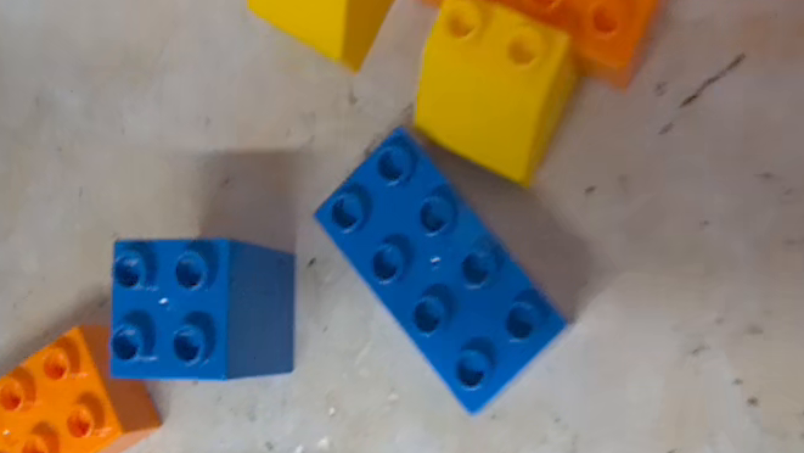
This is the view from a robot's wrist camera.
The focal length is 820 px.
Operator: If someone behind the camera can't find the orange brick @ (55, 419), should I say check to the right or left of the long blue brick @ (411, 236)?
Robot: left
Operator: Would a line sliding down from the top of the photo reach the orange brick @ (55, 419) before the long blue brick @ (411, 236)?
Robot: no
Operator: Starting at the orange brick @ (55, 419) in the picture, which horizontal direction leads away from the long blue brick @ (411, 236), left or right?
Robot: left
